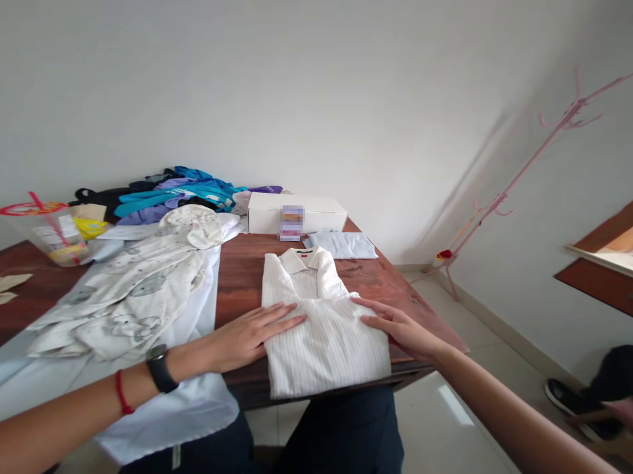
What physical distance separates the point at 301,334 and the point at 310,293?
0.131 m

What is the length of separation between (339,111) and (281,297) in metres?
1.189

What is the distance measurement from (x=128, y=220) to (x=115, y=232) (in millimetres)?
86

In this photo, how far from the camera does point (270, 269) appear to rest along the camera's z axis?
0.506 m

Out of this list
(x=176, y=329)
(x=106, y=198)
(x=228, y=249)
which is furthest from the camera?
(x=106, y=198)

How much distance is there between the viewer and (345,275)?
570mm

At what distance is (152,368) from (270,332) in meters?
0.151

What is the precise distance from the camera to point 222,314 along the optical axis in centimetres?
39.9

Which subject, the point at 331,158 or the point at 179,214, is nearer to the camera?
the point at 179,214

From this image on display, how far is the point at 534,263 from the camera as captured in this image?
1.152 meters

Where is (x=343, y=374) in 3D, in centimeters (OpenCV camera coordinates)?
(3.8, 26.0, 29.5)

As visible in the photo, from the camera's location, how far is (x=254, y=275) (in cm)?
51.1

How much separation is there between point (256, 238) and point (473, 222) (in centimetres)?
131.1

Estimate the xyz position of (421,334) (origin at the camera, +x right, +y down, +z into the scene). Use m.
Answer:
(0.160, 0.196, 0.314)

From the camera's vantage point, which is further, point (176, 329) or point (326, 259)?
point (326, 259)

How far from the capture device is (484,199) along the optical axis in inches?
56.69

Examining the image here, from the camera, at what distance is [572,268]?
1.068 meters

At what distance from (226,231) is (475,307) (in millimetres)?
1731

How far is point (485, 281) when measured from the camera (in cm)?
133.7

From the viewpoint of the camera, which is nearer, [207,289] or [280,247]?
[207,289]

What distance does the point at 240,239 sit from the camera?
2.238 feet

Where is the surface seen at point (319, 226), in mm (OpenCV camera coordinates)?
(11, -52, 731)

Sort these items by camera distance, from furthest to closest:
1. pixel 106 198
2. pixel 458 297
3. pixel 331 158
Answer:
1. pixel 458 297
2. pixel 331 158
3. pixel 106 198
